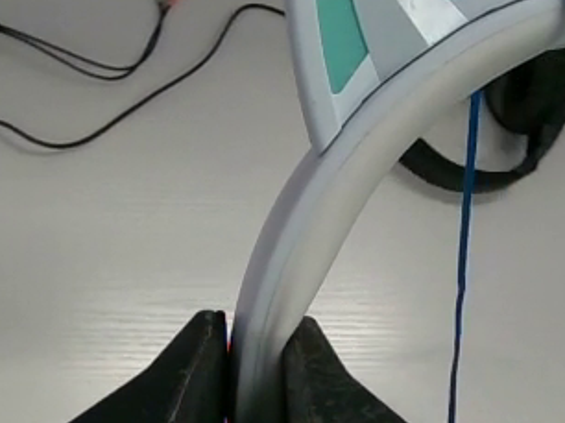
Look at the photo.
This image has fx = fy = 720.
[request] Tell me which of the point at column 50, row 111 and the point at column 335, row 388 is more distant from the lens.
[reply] the point at column 50, row 111
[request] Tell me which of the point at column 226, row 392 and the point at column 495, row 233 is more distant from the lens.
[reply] the point at column 495, row 233
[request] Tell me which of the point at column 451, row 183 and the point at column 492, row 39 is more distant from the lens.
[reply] the point at column 451, row 183
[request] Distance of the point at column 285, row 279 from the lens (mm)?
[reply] 124 millimeters
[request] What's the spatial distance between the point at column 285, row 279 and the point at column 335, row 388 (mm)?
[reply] 29 millimeters
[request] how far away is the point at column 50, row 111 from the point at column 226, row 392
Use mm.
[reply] 411 millimeters
